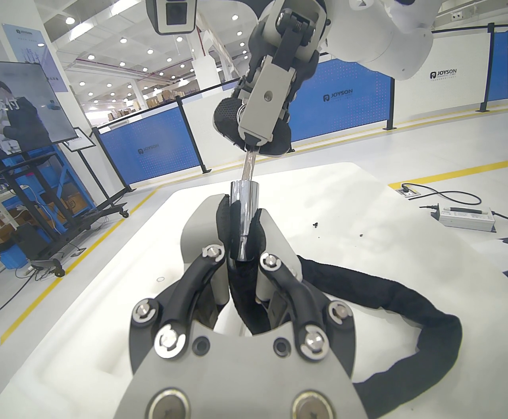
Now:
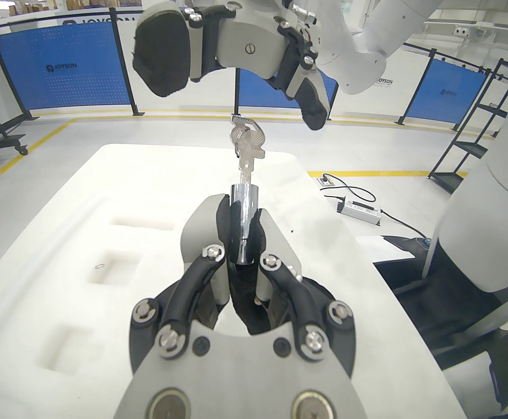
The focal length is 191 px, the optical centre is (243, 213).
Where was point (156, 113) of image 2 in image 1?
[220, 167]
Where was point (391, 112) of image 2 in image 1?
[468, 101]
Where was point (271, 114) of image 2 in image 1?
[325, 141]
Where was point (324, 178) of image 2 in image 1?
[405, 189]
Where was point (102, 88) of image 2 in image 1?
[178, 158]
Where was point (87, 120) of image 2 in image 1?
[170, 184]
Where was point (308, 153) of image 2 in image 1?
[376, 167]
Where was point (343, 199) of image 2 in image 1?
[436, 207]
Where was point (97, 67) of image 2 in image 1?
[173, 143]
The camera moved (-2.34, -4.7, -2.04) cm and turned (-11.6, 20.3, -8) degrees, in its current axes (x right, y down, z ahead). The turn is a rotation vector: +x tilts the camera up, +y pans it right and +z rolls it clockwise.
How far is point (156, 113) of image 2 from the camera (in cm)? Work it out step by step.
Match in image 1: (220, 167)
Lens distortion: small
With the camera's turn undone = (220, 167) rotated by (11.6, -20.3, 8) degrees = (151, 106)
Disparity in y = 106 - 113 = -7 px, too small to triangulate
Estimated depth: about 269.1 cm
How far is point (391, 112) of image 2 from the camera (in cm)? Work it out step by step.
Match in image 1: (468, 101)
Lens distortion: too large to triangulate
Estimated depth: about 321.4 cm
